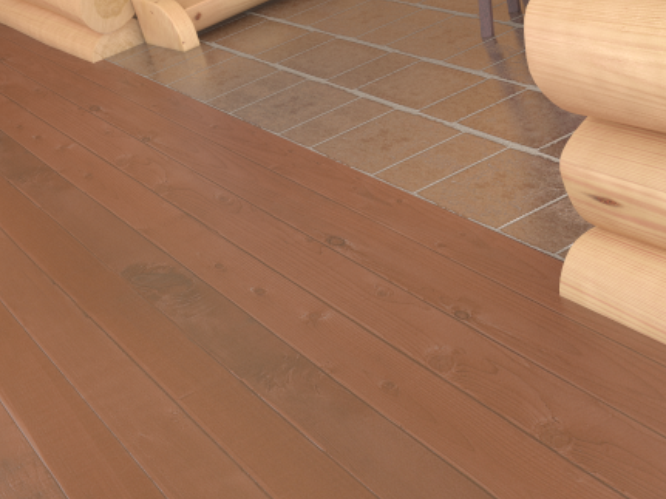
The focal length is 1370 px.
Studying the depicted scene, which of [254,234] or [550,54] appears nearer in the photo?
[550,54]

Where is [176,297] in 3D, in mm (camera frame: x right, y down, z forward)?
(-510, 156, 4472)

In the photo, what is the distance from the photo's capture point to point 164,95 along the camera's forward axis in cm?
666

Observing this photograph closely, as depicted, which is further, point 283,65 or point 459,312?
point 283,65

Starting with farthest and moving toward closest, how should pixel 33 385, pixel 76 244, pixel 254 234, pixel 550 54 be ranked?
pixel 76 244 → pixel 254 234 → pixel 33 385 → pixel 550 54

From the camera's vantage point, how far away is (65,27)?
26.6ft

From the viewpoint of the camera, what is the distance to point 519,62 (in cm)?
562

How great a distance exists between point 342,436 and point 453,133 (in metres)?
1.94

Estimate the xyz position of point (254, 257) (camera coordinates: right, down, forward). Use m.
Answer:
(-0.26, 0.03, 4.59)

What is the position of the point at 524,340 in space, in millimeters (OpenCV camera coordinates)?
(503, 239, 3605)

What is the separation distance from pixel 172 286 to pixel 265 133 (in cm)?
132

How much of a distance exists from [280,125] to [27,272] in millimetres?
1296

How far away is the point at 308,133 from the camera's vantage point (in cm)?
556

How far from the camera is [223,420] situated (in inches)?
144

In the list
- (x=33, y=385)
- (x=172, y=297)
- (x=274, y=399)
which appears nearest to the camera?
(x=274, y=399)

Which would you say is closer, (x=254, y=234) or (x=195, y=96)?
(x=254, y=234)

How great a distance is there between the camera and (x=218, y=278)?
14.8ft

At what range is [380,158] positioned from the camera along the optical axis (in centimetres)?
508

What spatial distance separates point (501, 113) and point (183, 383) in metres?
1.86

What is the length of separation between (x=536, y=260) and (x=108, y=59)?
4.21 meters

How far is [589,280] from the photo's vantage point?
3.65 m

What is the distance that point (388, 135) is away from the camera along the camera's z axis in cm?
528

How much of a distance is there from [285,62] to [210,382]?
9.81 ft
